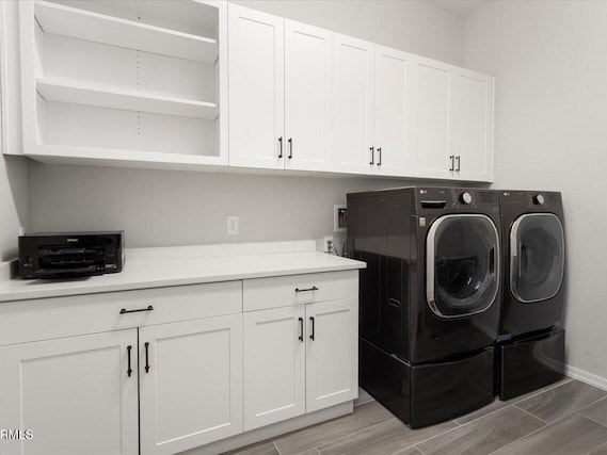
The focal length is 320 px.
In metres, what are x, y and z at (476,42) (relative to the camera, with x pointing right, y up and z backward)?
(1.56, 1.68, -2.90)

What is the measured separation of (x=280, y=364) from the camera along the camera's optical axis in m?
1.62

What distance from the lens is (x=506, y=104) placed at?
8.68 ft

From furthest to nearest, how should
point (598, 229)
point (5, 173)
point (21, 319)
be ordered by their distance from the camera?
1. point (598, 229)
2. point (5, 173)
3. point (21, 319)

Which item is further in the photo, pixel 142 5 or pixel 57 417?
pixel 142 5

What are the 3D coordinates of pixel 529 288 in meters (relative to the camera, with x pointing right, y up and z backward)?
(1.48, -0.40, -2.11)

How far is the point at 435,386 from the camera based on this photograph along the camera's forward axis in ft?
5.77

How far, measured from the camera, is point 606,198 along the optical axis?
82.2 inches

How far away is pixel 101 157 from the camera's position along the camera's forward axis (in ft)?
4.86

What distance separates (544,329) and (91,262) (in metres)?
2.78

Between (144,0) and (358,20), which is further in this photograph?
(358,20)

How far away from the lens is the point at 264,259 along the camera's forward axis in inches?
80.7

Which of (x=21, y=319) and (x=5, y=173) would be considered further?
(x=5, y=173)

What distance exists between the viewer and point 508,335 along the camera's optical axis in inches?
80.7

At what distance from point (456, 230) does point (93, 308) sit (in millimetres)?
1788

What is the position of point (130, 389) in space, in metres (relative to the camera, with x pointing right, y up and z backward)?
(-0.73, -0.68, -1.32)

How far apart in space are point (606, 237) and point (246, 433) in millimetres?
2509

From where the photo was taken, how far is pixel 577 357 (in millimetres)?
2257

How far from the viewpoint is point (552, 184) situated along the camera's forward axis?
2372 mm

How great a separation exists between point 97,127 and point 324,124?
129 centimetres

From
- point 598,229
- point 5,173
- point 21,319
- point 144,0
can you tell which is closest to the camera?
point 21,319

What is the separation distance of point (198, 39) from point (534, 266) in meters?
2.49

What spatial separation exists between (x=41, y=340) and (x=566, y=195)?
313cm
